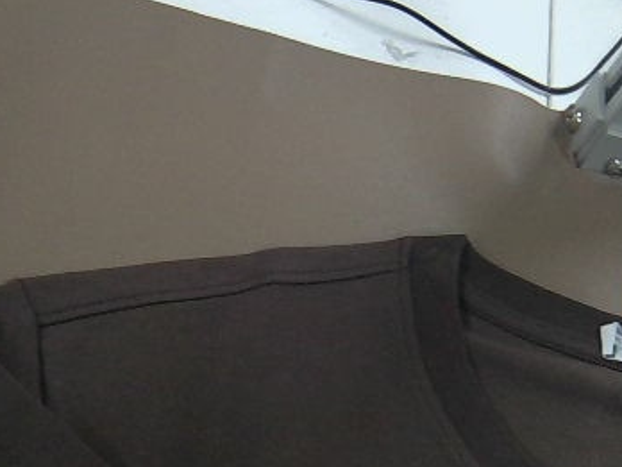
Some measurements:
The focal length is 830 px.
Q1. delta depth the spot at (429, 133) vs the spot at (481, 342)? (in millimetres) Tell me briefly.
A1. Just about 47 mm.

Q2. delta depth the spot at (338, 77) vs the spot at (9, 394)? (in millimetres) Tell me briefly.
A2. Just about 99 mm.

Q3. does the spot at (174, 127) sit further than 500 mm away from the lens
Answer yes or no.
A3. No

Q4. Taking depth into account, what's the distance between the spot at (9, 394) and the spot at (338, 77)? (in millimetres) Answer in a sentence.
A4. The distance is about 179 mm.

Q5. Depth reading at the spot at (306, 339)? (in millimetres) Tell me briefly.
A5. 276 mm, roughly.

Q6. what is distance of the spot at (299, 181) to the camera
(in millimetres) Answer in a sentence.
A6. The depth is 310 mm.

